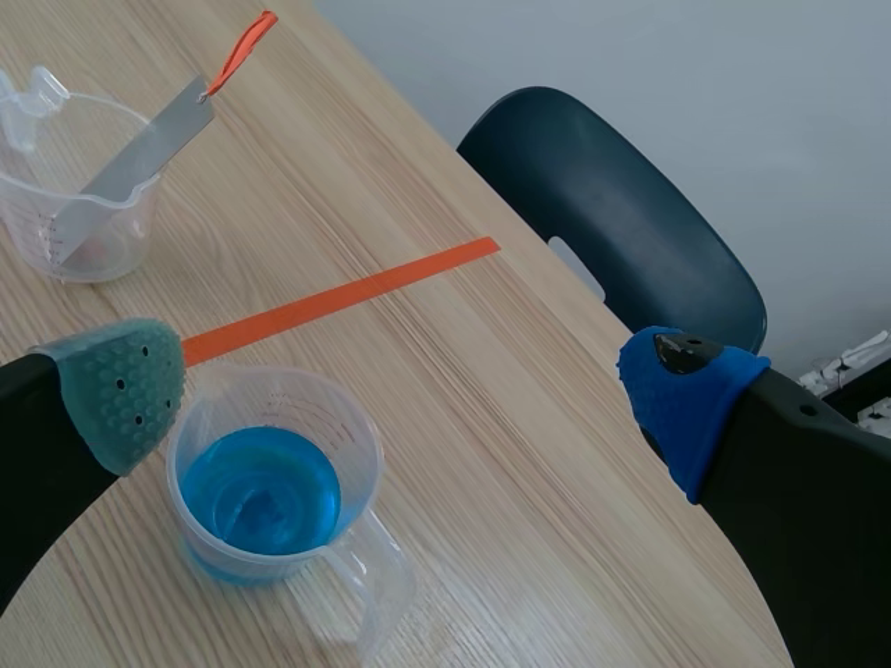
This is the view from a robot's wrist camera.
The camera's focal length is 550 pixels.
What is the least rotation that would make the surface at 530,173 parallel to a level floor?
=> 84 deg
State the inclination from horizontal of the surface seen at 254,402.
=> 86 deg
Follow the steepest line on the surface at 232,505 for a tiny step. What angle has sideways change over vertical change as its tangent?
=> 68 deg
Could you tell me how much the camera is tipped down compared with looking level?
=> 46 deg
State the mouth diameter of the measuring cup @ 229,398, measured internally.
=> 8.6 cm
